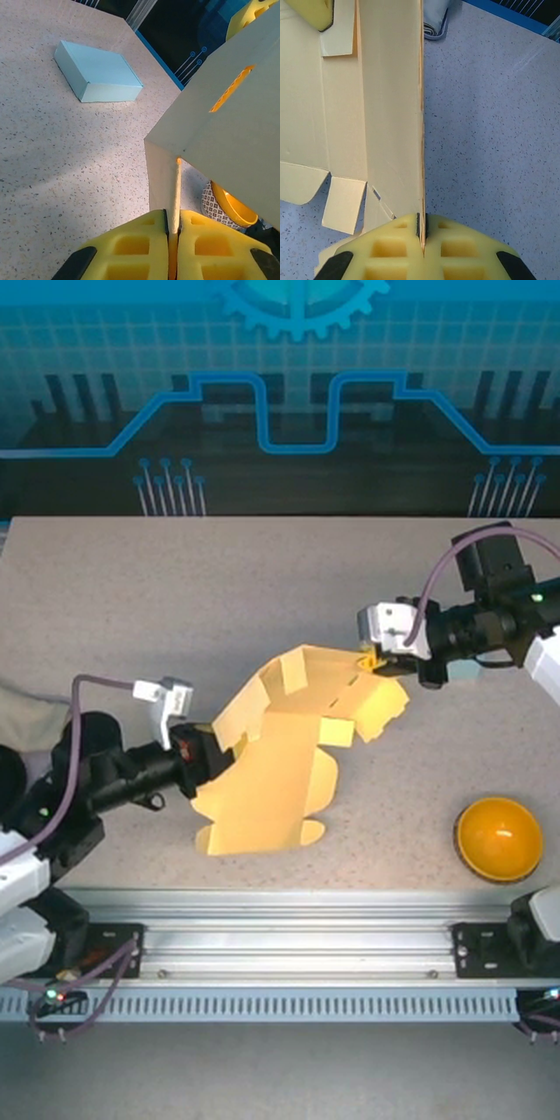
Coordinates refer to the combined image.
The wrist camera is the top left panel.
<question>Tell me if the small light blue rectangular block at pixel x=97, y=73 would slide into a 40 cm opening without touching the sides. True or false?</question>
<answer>True</answer>
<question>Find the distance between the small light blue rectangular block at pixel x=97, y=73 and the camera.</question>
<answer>Around 41.8 cm</answer>
